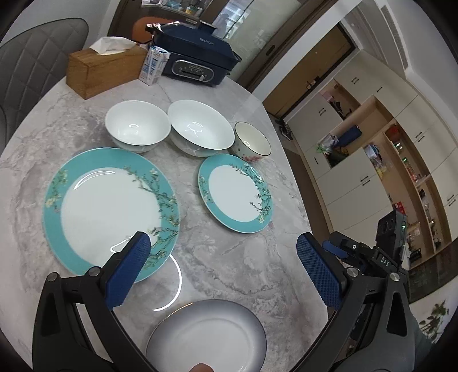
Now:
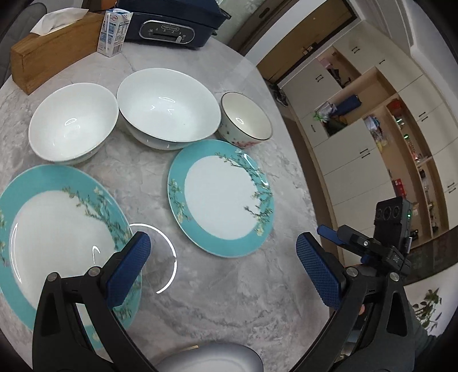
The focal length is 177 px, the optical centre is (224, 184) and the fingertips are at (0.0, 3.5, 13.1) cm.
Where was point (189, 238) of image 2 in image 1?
[211, 214]
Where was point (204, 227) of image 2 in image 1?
[221, 210]
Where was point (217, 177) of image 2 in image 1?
[231, 179]
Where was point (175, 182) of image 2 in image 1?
[203, 177]
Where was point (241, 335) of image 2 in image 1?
[246, 303]
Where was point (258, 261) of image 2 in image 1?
[261, 243]
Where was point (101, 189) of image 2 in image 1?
[156, 169]
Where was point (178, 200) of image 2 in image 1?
[204, 188]
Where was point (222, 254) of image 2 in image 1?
[234, 228]
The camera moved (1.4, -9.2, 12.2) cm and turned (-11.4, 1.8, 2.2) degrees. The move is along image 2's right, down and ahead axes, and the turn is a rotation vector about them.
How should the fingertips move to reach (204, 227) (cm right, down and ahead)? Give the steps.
In image 1: (221, 210)
Lens distortion: small
Corrected for the turn = (221, 210) rotated by (11.4, -1.8, -2.2) degrees = (216, 175)
Disparity in y = 175 - 227 = -52 px
Pixels from centre = 175 - 184 = -9 px
Depth = (focal length * move down - pixels from centre * move ahead) / disparity = (177 * (-9.2) - (-9) * 12.2) / (-52) = (-1628.4 - (-109.8)) / (-52) = -1518.6 / (-52) = 29.2 cm
Right of the camera ≈ -3.3 cm
Down from the camera ≈ 7.4 cm
Offset = (right, down, depth) - fingertips = (-3.3, 7.4, 29.2) - (0.0, 3.5, 13.1) = (-3.3, 3.9, 16.1) cm
Between the fingers? no
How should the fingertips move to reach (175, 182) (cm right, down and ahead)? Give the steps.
In image 1: (203, 177)
Lens distortion: small
Corrected for the turn = (203, 177) rotated by (11.4, -1.8, -2.2) degrees = (196, 142)
Disparity in y = 142 - 182 = -40 px
Pixels from centre = 142 - 184 = -42 px
Depth = (focal length * move down - pixels from centre * move ahead) / disparity = (177 * (-9.2) - (-42) * 12.2) / (-40) = (-1628.4 - (-512.4)) / (-40) = -1116 / (-40) = 27.9 cm
Right of the camera ≈ -7.9 cm
Down from the camera ≈ -0.2 cm
Offset = (right, down, depth) - fingertips = (-7.9, -0.2, 27.9) - (0.0, 3.5, 13.1) = (-7.9, -3.7, 14.8) cm
Between the fingers? no
